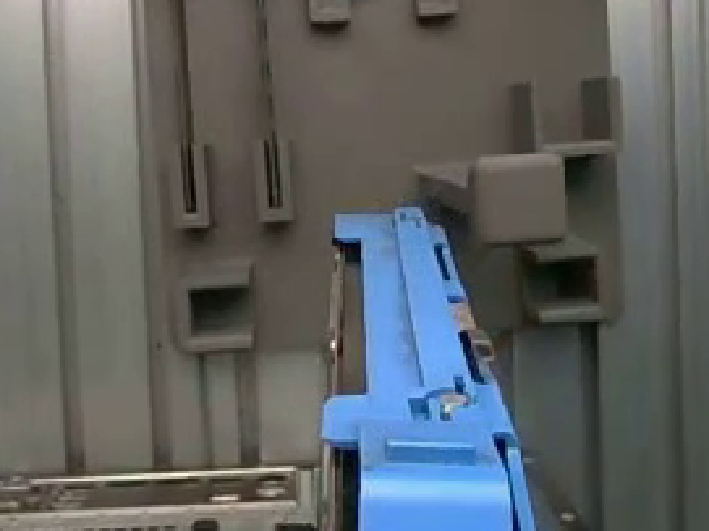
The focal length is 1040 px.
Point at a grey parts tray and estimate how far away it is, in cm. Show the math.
Position in the image: (375, 30)
Endpoints: (144, 114), (614, 86)
Size in the image = sqrt((614 - 144)^2 + (114 - 86)^2) = 471 px
Actual size ≈ 20.6 cm
Distance from the camera = focal length * actual size / size in the image = 1040 * 20.6 / 471 = 45.5 cm
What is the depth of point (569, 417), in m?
0.483
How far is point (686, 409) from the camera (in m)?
0.487
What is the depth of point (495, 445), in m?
0.128
